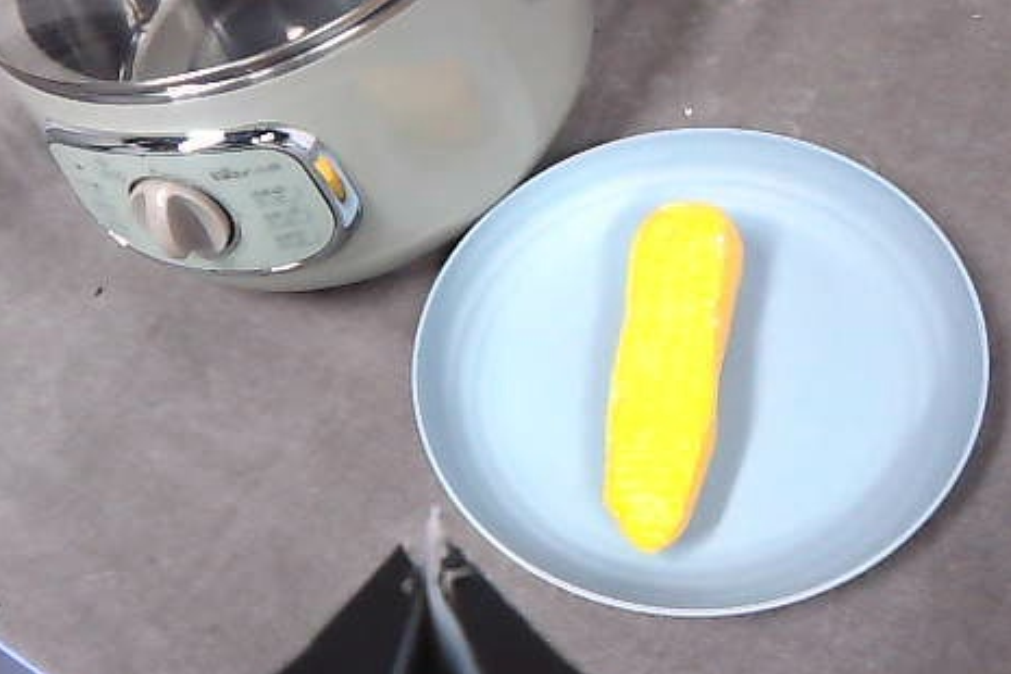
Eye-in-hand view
<question>Would cropping away the left half of this picture keep the corn in view?</question>
<answer>Yes.</answer>
<question>Which border of the frame, left or right, lies nearest the light-blue plate seen at 857,364?</question>
<answer>Right.</answer>
